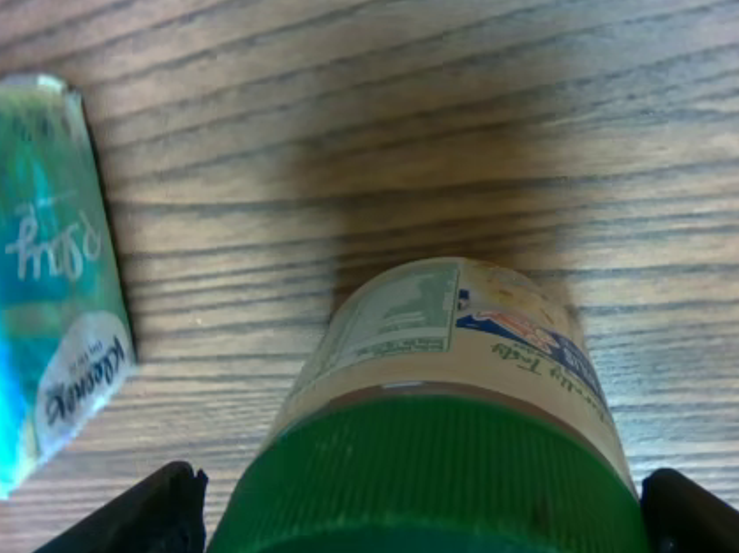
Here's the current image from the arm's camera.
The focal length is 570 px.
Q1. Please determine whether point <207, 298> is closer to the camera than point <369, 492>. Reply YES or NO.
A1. NO

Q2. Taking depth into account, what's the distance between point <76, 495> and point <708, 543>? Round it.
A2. 18 cm

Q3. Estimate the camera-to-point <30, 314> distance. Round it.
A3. 12 cm

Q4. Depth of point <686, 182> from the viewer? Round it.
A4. 12 cm

